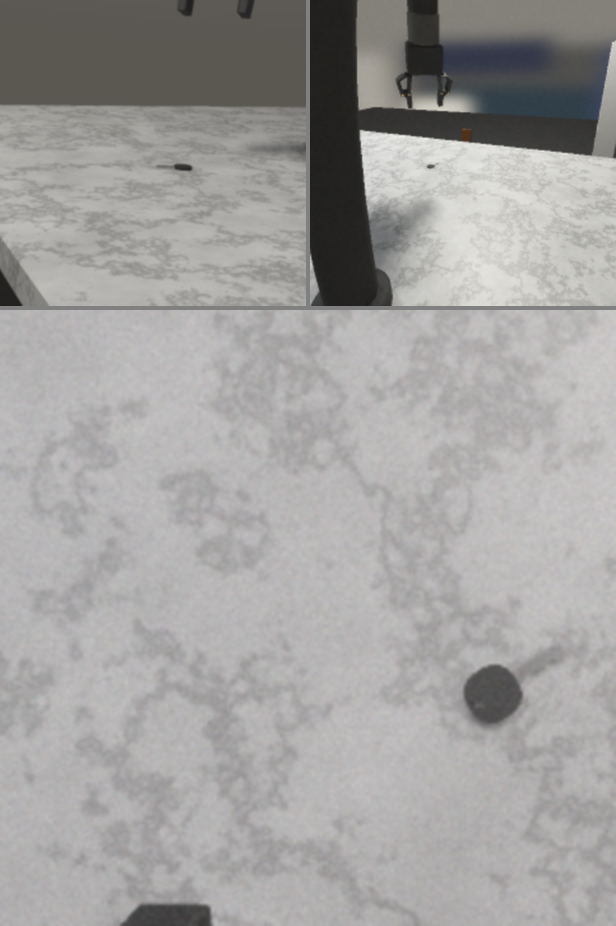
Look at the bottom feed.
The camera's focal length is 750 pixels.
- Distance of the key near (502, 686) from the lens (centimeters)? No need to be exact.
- The key near (502, 686) sits about 28 cm away.
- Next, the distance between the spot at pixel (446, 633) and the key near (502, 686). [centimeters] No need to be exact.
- Just about 3 cm.
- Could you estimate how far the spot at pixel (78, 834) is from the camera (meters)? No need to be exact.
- Somewhere near 0.32 m.
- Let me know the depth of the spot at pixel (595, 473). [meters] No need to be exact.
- It's roughly 0.28 m from the lens.
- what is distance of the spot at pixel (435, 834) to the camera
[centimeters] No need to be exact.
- The depth is 29 cm.
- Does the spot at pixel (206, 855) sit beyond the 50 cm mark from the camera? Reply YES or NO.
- NO.
